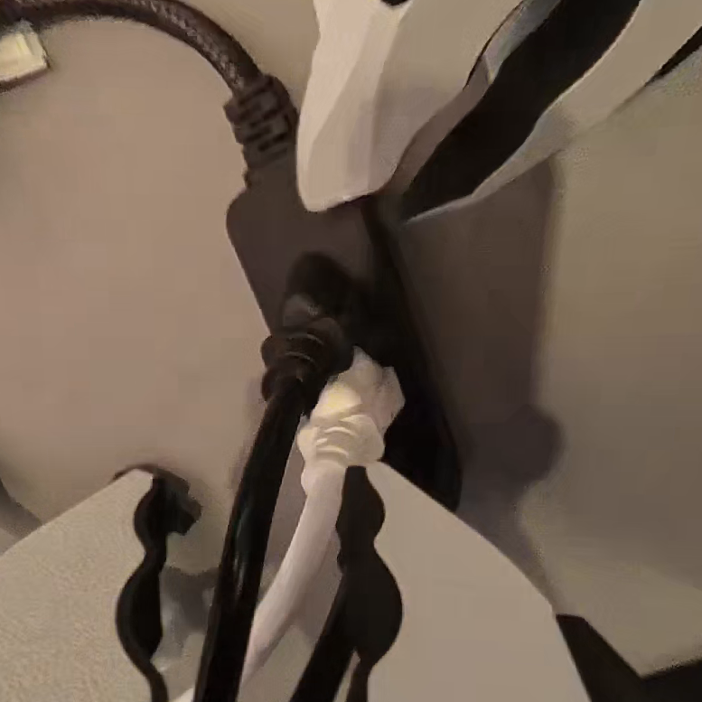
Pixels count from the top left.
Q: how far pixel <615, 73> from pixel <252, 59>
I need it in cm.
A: 10.4
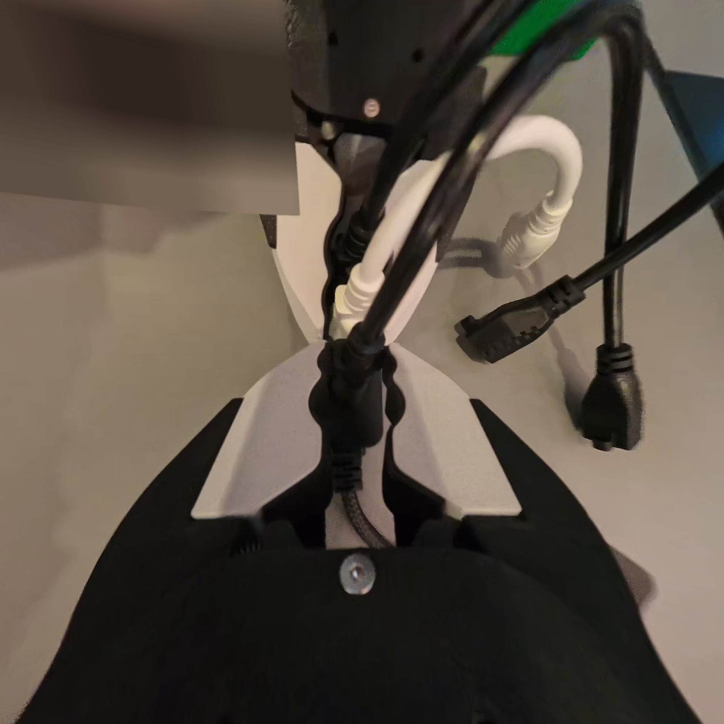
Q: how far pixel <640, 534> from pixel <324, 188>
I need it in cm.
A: 27.8
